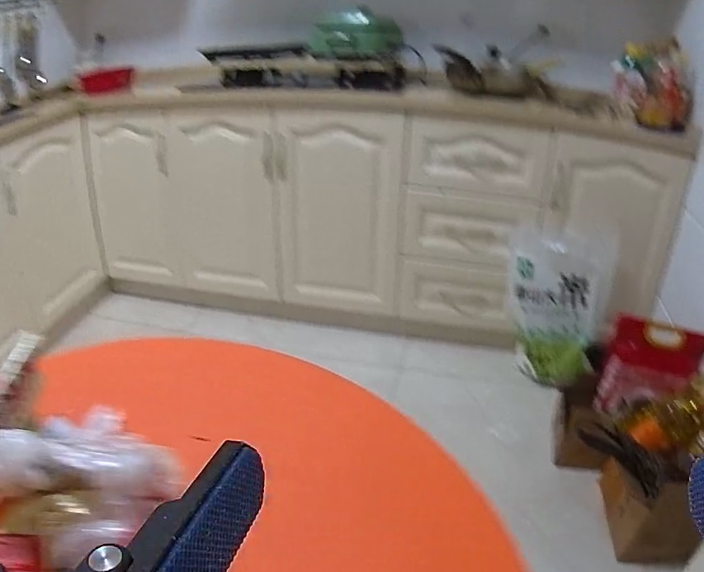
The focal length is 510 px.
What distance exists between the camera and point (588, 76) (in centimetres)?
160.6

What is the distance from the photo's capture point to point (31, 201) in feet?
4.811

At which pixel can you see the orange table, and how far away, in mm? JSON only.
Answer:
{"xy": [340, 553], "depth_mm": 287}

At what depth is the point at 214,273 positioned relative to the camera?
1.796 m

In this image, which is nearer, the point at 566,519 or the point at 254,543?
the point at 254,543

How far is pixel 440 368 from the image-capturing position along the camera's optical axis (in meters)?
1.488

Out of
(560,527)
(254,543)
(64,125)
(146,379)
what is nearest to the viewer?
(254,543)

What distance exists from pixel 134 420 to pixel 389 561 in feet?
0.771

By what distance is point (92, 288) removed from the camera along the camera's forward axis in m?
1.815

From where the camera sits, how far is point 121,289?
1.934m

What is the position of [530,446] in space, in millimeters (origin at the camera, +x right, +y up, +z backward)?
(440, -415, -1212)

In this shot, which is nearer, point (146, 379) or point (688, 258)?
point (146, 379)

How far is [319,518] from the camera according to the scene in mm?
311

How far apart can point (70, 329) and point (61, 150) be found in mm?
626

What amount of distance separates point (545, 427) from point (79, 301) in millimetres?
1647

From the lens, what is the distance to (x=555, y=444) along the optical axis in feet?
3.895

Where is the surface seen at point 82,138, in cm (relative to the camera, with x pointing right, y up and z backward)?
(-100.6, 51.0, -163.8)

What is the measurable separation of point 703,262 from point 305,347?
1167 millimetres
